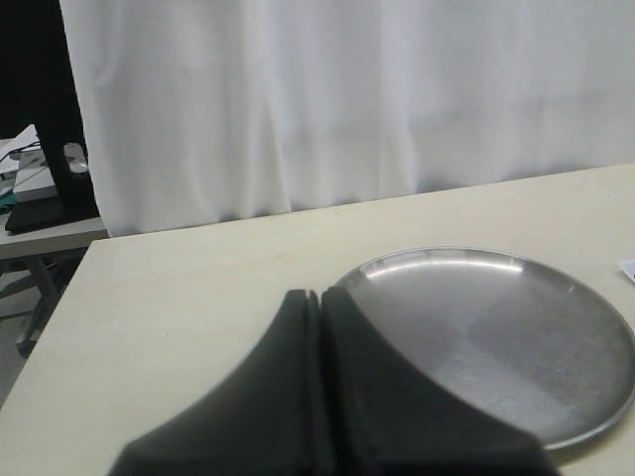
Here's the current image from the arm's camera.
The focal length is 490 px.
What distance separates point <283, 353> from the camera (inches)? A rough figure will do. 3 inches, roughly.
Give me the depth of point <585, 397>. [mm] Its depth is about 355 millimetres.
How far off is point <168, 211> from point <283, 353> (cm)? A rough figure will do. About 62 centimetres, straight-line.
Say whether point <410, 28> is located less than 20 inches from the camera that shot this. No.
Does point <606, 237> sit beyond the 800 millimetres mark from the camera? No.
